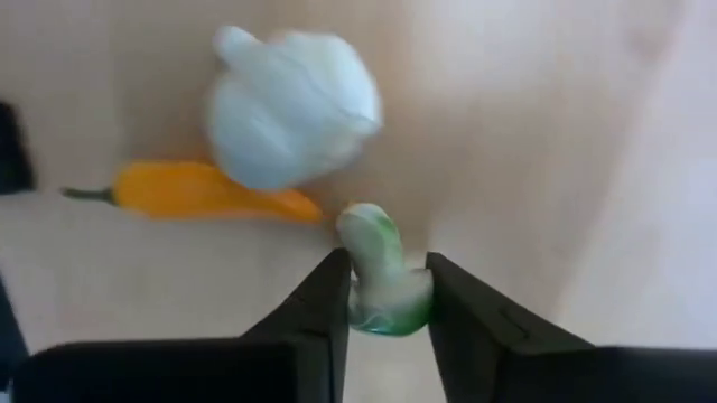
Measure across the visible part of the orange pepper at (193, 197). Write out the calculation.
Real span ≈ 1.4 cm
Endpoints: (193, 218), (195, 162)
Span in the image = √((195 - 193)² + (218 - 162)²) = 56 px
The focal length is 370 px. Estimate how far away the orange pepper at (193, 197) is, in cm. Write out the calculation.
Distance from the camera = focal length × real span / span in the image = 370 × 1.4 / 56 = 9.2 cm
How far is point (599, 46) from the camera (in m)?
0.09
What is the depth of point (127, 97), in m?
0.09
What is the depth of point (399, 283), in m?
0.09
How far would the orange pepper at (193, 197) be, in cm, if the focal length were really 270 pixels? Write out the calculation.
Distance from the camera = focal length × real span / span in the image = 270 × 1.4 / 56 = 6.8 cm
